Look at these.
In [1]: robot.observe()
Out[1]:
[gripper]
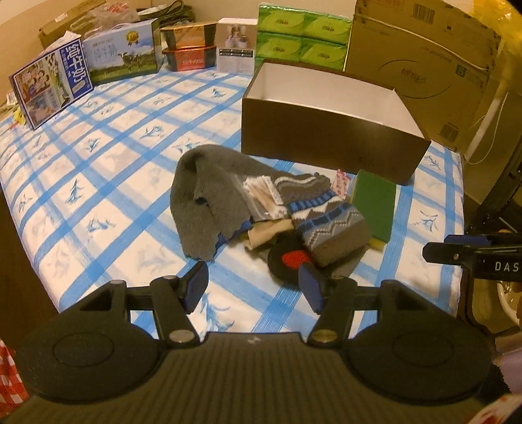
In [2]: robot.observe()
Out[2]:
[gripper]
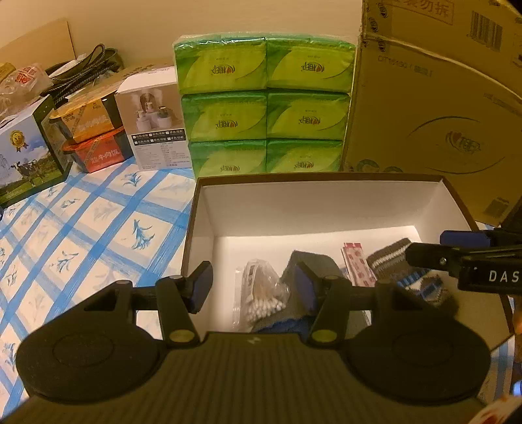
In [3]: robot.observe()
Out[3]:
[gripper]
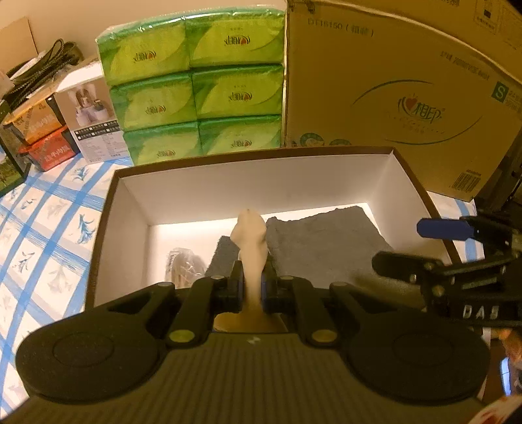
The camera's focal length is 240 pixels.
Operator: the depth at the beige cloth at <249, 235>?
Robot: 15.7 cm
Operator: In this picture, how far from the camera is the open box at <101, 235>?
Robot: 20.1 cm
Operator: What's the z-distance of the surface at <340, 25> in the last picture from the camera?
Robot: 21.8 cm
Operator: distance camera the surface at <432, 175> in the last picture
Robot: 34.1 cm
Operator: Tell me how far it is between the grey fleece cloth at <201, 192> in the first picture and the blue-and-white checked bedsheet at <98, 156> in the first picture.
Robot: 30.1 cm
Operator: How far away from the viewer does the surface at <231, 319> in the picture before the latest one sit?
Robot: 27.7 cm
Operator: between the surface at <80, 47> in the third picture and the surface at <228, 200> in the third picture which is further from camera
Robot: the surface at <80, 47> in the third picture
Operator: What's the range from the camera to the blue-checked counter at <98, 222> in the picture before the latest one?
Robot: 38.3 cm
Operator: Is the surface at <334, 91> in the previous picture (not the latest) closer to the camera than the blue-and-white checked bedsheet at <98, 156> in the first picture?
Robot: yes
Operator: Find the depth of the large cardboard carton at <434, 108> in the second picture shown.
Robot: 26.1 cm
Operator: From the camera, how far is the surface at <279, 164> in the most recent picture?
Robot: 27.0 cm
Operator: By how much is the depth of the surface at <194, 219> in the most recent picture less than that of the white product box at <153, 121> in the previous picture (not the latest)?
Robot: 5.9 cm
